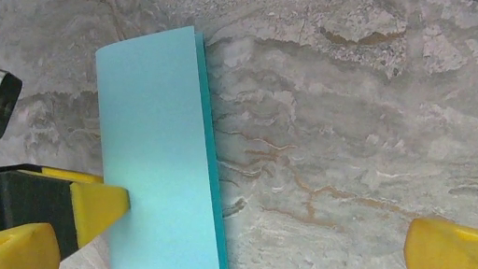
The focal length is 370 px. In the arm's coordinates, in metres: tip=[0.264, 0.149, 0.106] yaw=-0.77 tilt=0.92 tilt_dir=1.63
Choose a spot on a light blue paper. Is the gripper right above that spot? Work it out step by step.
Light blue paper: pixel (169, 264)
Spot straight below the gripper: (377, 198)
Error right in the picture ≈ -0.122 m
Error up in the picture ≈ -0.047 m
Picture right, in the arm's axes = (cos(yaw), sin(yaw)) = (cos(-0.77), sin(-0.77)) = (0.718, -0.696)
Picture up, in the arm's axes = (-sin(yaw), cos(yaw)) = (0.696, 0.718)
Move = error right × picture right + error up × picture up = -0.122 × (0.718, -0.696) + (-0.047) × (0.696, 0.718) = (-0.120, 0.051) m
New position = tip + move = (0.264, 0.149) + (-0.120, 0.051) = (0.144, 0.200) m
Length of the move = √((-0.120)² + 0.051²) = 0.130 m
Lined up (within 0.02 m)? 0.130 ≥ 0.02, so no
